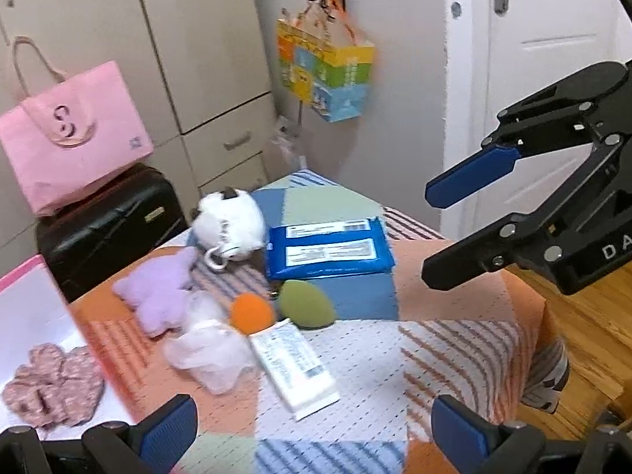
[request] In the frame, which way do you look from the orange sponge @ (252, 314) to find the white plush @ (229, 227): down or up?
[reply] up
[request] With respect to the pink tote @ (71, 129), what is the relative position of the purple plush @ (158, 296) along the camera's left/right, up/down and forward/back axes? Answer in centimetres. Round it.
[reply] right by 38 centimetres, down by 38 centimetres, back by 38 centimetres
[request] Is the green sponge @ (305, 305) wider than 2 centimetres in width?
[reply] yes
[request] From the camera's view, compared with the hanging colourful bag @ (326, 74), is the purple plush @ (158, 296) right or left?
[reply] left
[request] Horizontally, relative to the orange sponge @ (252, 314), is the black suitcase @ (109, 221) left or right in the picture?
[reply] left
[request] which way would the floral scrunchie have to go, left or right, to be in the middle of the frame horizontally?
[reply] right
